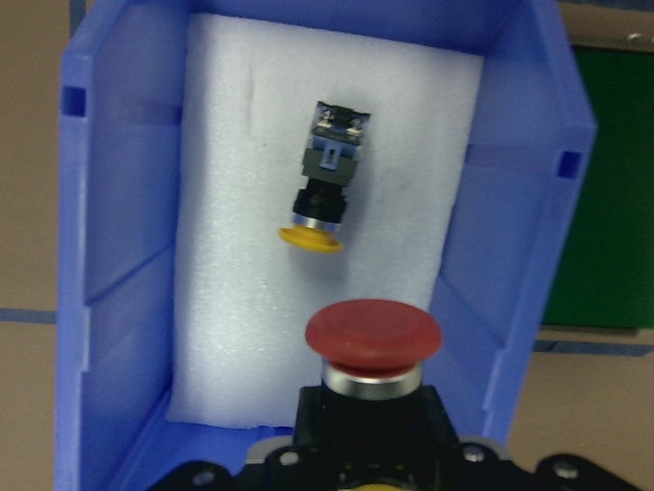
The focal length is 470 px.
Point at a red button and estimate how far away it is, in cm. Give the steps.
Location: (369, 338)
Opposite edges: (306, 338), (440, 338)
Size in pixels = 440 - 306 = 134 px
Physical size ~ 3.7 cm
Depth = focal length * physical size / size in pixels = 470 * 3.7 / 134 = 13.0 cm
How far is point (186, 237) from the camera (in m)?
0.294
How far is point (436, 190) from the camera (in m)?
0.297
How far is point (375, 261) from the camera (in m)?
0.305
